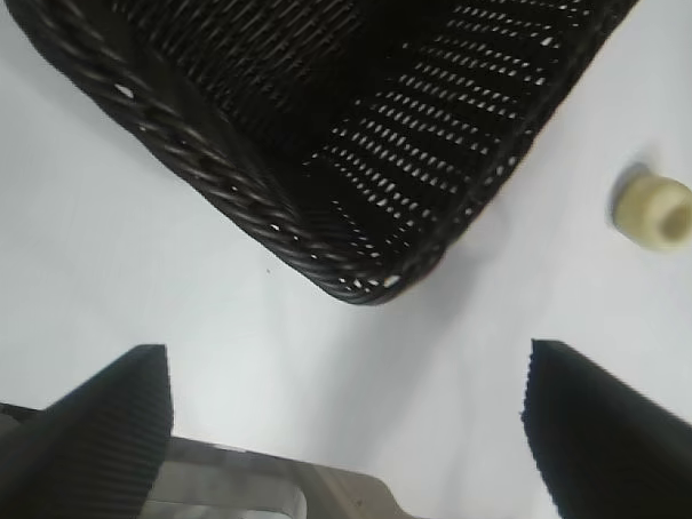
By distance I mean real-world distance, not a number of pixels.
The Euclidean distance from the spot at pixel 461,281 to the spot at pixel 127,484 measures 33.3 centimeters.
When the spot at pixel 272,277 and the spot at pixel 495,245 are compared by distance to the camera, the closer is the spot at pixel 272,277.
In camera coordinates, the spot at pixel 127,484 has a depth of 10.2 centimeters.
